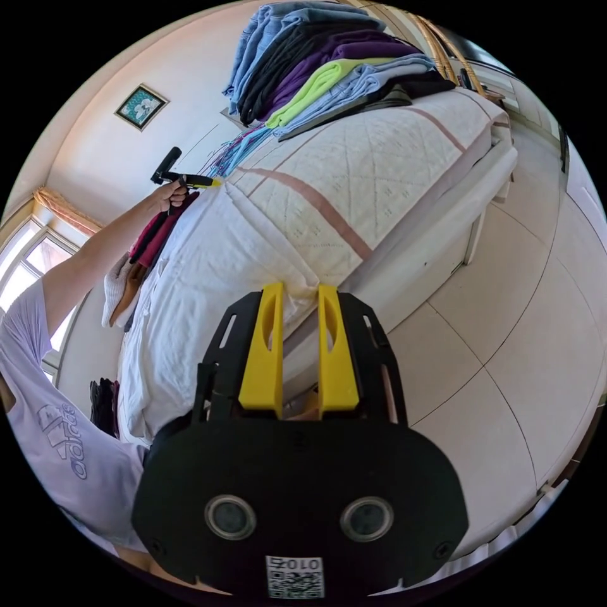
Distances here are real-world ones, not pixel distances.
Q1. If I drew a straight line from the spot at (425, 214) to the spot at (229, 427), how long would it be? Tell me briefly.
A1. They're about 0.245 meters apart.

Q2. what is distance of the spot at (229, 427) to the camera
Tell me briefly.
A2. Depth: 0.048 meters.

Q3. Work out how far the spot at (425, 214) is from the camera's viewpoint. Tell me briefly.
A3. It's about 0.156 meters away.

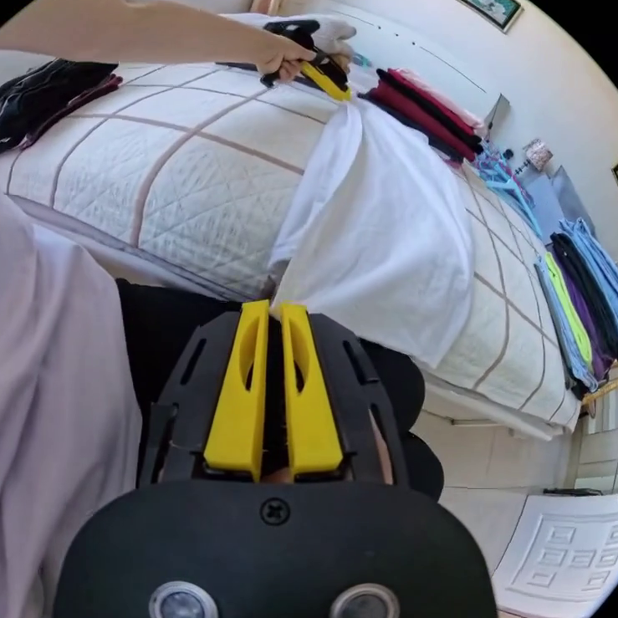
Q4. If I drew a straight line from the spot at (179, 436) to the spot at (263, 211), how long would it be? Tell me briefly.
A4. They're about 0.246 meters apart.

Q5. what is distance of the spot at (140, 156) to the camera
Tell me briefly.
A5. Depth: 0.227 meters.

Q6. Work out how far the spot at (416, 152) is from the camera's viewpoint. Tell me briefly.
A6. It's about 0.418 meters away.

